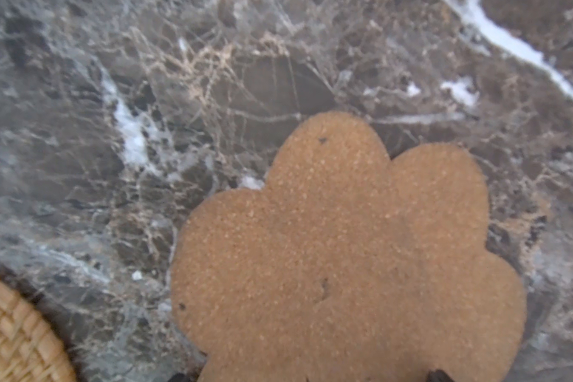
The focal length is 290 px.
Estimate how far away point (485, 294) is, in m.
0.10
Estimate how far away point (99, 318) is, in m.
0.10
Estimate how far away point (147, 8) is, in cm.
8.8
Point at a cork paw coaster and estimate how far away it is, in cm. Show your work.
Pixel: (341, 287)
Edges: (172, 298), (524, 292)
Size in pixels = √((524 − 172)² + (298 − 292)²) = 352 px
Physical size ≈ 11.6 cm
Distance = focal length × physical size ÷ size in pixels = 290 × 11.6 ÷ 352 = 9.6 cm
